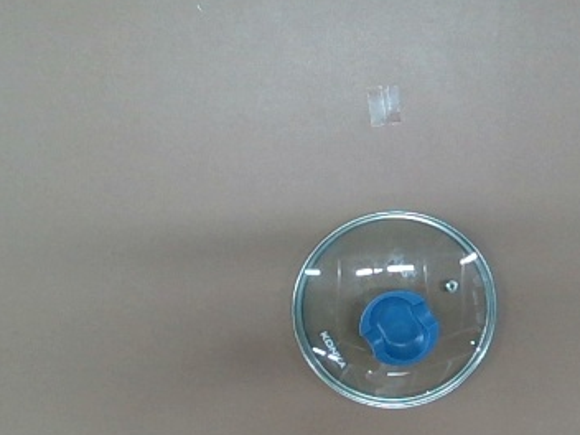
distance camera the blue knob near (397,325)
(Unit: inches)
19.4in

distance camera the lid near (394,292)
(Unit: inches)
19.4in

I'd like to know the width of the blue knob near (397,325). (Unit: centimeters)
5.2cm

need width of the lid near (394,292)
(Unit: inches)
6.7in

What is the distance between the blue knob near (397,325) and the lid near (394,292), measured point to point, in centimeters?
2.6cm

